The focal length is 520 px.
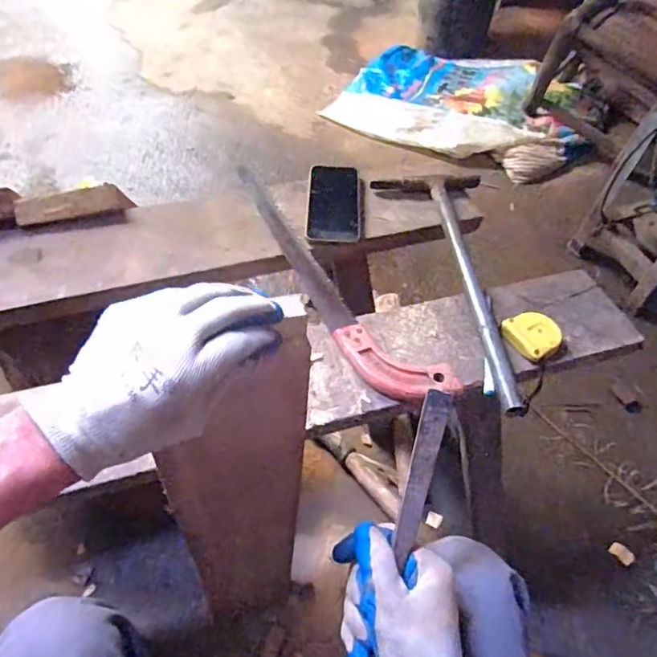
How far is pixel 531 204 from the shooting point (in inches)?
60.75

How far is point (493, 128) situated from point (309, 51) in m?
0.96

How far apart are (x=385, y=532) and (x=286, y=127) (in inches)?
64.94

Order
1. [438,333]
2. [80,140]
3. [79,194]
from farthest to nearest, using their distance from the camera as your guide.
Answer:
[80,140]
[79,194]
[438,333]

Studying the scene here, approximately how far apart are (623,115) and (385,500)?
1.53 m

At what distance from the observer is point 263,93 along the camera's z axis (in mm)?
1935

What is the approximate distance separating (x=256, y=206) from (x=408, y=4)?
2.04 metres

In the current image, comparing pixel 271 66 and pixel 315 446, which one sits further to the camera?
pixel 271 66

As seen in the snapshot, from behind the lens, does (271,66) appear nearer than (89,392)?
No

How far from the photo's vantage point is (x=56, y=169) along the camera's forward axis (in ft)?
5.34

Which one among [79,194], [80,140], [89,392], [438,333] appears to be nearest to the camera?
[89,392]

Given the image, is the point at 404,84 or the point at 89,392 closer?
the point at 89,392

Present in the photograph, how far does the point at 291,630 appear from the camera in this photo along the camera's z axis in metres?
0.82

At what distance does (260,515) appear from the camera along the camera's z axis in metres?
0.88

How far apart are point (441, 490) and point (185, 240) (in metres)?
0.64

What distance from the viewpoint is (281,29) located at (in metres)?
2.26

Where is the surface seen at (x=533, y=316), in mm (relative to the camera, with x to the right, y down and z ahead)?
(244, -15, 622)

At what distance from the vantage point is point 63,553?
2.921ft

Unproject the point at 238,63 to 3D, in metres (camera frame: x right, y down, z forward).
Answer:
(-0.352, -1.040, 2.055)

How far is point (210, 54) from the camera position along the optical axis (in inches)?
82.40

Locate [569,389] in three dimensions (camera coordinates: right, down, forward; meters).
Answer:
(0.487, 0.123, 1.060)

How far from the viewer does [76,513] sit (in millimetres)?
922

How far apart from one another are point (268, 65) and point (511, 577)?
6.817 ft
